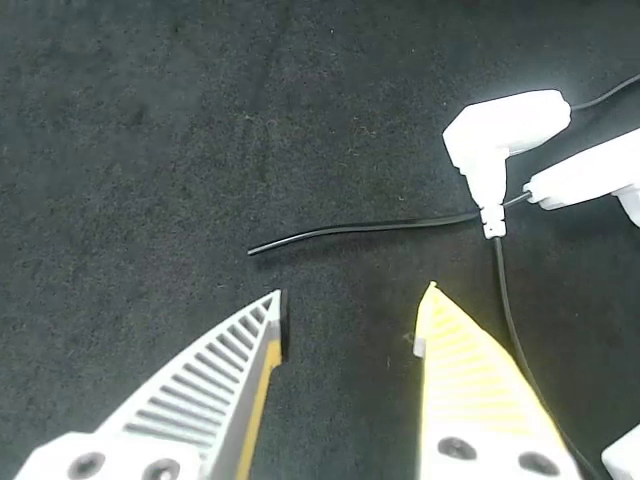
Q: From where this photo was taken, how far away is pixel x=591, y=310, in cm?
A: 20.3 centimeters
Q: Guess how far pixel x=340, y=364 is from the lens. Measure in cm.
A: 18.9 centimeters
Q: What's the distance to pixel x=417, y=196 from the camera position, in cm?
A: 21.2 centimeters
